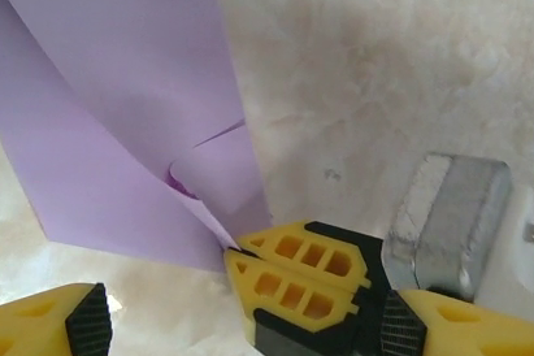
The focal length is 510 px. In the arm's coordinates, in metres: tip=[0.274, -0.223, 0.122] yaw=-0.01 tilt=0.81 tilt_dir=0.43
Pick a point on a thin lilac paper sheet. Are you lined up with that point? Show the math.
Thin lilac paper sheet: at (83, 17)
Spot straight below the gripper: (22, 192)
Offset right in the picture: about 0.023 m
Offset up in the picture: about 0.059 m
Picture right, in the arm's axes = (cos(yaw), sin(yaw)) = (cos(-0.01), sin(-0.01)) = (1.000, -0.010)
Picture up, in the arm's axes = (-sin(yaw), cos(yaw)) = (0.010, 1.000)
Move = offset right * picture right + offset up * picture up = 0.023 * (1.000, -0.010) + 0.059 * (0.010, 1.000) = (0.024, 0.059) m
New position = tip + move = (0.274, -0.223) + (0.024, 0.059) = (0.298, -0.164) m
Distance to move = sqrt(0.024^2 + 0.059^2) = 0.064 m
Lined up (within 0.02 m)? 0.064 >= 0.02, so no
